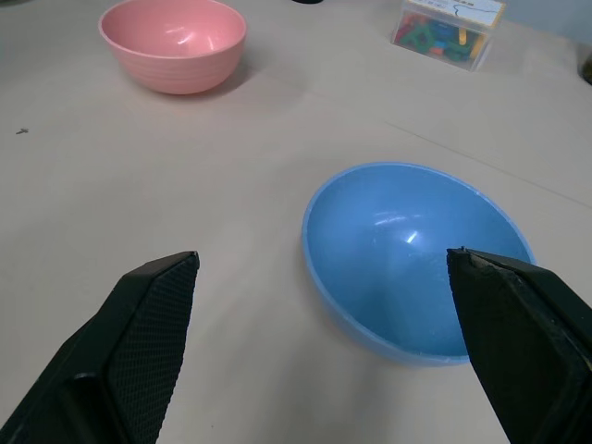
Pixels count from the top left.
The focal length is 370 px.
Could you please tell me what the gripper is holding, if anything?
It doesn't appear to be holding anything.

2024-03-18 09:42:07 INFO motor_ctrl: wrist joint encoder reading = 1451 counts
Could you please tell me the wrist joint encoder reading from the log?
1451 counts.

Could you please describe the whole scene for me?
A blue bowl sits on a pale tabletop close to the camera, with the dark jaws of a gripper visible on either side of the view. Farther back there is a pink bowl, along with a small clear box containing colourful items. Parts of a few dark objects can also be seen at the edges.

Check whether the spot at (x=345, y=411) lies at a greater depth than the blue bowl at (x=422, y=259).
No.

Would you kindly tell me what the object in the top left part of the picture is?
A pink bowl.

